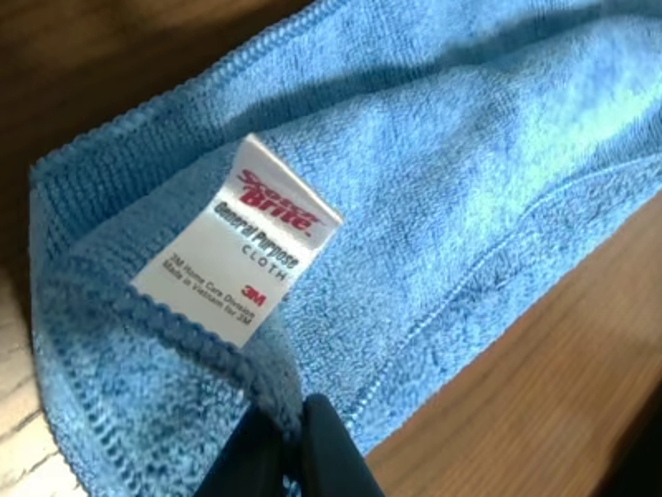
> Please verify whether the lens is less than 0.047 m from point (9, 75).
no
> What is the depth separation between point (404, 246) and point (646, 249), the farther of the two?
around 0.130 m
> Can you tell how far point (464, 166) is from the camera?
around 0.169 m
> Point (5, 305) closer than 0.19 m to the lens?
yes
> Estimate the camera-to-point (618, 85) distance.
around 0.211 m
